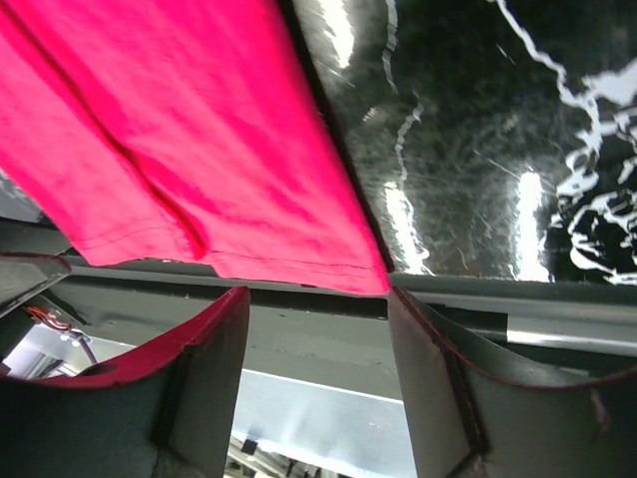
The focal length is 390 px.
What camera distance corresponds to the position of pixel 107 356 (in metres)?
0.556

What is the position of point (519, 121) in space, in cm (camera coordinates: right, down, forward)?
(6.0, -3.5, 11.7)

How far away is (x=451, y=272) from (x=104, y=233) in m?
0.205

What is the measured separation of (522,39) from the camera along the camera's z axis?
0.330 feet

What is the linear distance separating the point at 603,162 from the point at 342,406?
32.8 centimetres

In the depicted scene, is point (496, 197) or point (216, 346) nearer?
point (216, 346)

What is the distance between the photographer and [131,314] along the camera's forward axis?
0.382 m

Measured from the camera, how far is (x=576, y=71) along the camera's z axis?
102mm

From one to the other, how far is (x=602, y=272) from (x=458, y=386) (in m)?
0.112

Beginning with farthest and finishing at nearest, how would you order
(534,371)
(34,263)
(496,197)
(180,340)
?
1. (34,263)
2. (496,197)
3. (180,340)
4. (534,371)

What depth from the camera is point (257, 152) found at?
0.157 meters

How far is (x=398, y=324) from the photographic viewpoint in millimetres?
133

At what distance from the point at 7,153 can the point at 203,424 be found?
221 millimetres

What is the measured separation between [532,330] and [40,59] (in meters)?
0.249

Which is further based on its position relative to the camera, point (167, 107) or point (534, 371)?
point (167, 107)

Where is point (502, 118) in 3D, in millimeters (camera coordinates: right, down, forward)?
(56, -36, 118)

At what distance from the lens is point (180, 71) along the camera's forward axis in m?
0.141

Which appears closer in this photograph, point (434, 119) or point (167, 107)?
point (434, 119)

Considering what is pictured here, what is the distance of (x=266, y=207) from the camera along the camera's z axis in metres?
0.178

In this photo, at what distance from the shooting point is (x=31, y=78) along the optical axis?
0.560 ft

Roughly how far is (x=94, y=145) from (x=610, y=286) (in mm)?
237

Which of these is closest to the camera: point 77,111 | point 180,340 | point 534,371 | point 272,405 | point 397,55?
point 534,371

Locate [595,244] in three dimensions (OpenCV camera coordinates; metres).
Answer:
(0.101, 0.002, 0.141)
